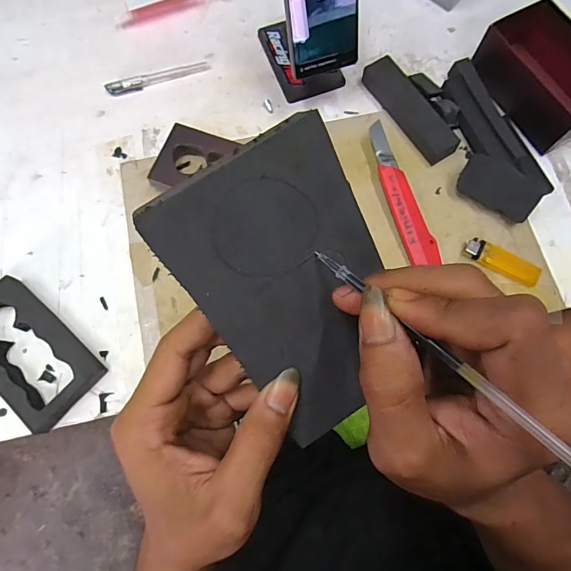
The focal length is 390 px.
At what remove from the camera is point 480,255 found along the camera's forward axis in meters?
0.431

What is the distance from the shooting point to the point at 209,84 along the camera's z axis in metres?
0.513

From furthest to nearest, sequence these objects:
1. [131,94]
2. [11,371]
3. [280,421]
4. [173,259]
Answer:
1. [131,94]
2. [11,371]
3. [280,421]
4. [173,259]

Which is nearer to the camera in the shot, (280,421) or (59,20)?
(280,421)

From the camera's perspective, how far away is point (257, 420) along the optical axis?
179 millimetres

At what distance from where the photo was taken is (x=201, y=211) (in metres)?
0.147

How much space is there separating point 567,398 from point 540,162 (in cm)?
45.7

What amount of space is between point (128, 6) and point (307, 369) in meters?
0.602

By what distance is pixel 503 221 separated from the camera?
454 millimetres

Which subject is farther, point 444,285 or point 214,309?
point 214,309

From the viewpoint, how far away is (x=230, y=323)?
170 mm

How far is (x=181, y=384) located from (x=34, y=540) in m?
1.199

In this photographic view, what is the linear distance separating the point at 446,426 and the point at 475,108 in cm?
46.0

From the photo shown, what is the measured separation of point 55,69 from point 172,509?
57.9cm

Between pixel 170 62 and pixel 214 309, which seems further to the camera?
pixel 170 62

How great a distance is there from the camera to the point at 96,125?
19.55 inches

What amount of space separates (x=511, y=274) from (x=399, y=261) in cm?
12.2

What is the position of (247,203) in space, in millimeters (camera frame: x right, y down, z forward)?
(-15, -32, 151)

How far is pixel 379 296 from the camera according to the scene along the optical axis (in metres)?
0.149

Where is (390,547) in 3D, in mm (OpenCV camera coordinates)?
(102, 253, 377)

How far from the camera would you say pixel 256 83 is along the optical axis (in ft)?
1.676

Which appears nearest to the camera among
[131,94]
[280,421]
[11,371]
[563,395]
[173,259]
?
[563,395]

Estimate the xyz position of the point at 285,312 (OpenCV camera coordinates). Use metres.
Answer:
(0.000, 0.012, 0.175)
